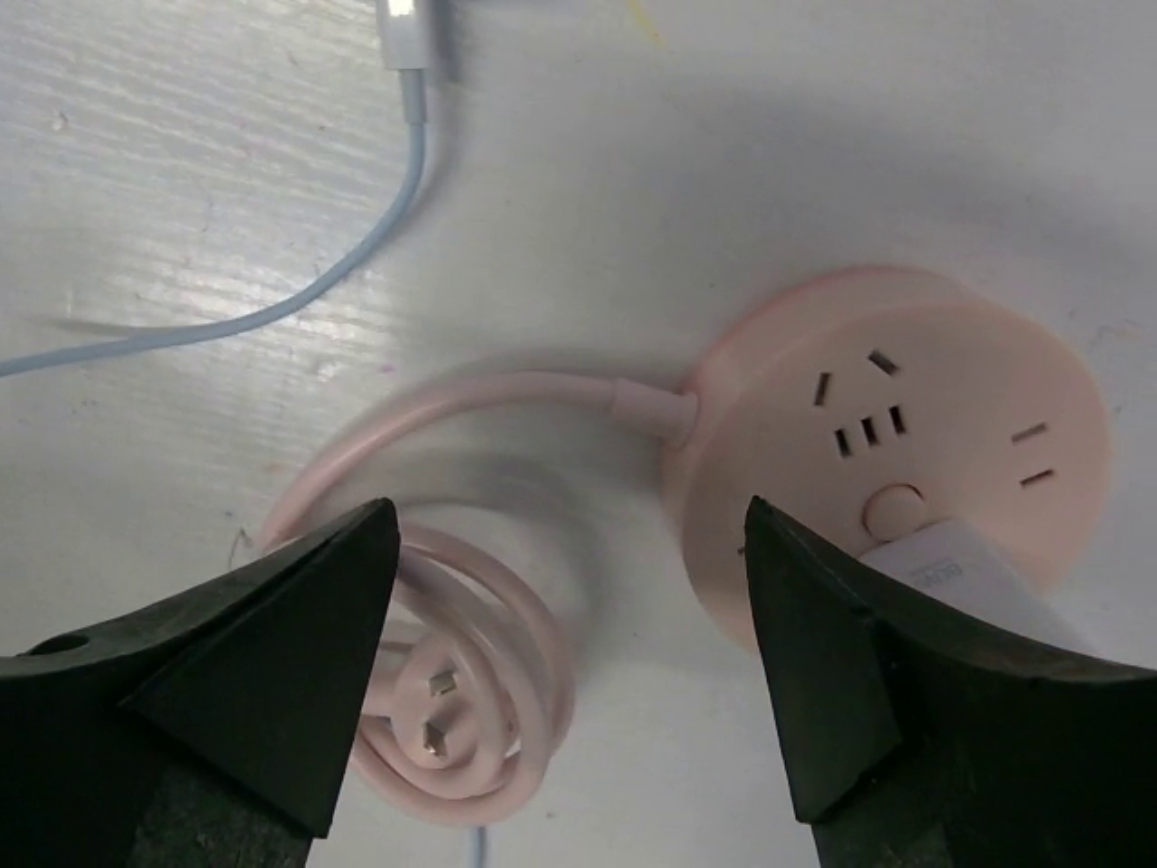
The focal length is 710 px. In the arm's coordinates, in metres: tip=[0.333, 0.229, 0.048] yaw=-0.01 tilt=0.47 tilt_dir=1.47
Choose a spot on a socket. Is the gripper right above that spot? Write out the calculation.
Socket: pixel (881, 402)
Going straight down, the gripper lands at: (566, 446)
Error right in the image ≈ 0.068 m
Error up in the image ≈ 0.021 m
Image right, in the arm's axes = (cos(yaw), sin(yaw)) = (cos(-0.01), sin(-0.01)) = (1.000, -0.010)
Image up, in the arm's axes = (-sin(yaw), cos(yaw)) = (0.010, 1.000)
Move = error right · image right + error up · image up = 0.068 · (1.000, -0.010) + 0.021 · (0.010, 1.000) = (0.068, 0.020) m
Target = tip + move = (0.333, 0.229) + (0.068, 0.020) = (0.401, 0.249) m
Length of the move = √(0.068² + 0.020²) = 0.071 m
Lined up (within 0.02 m)? 0.071 ≥ 0.02, so no
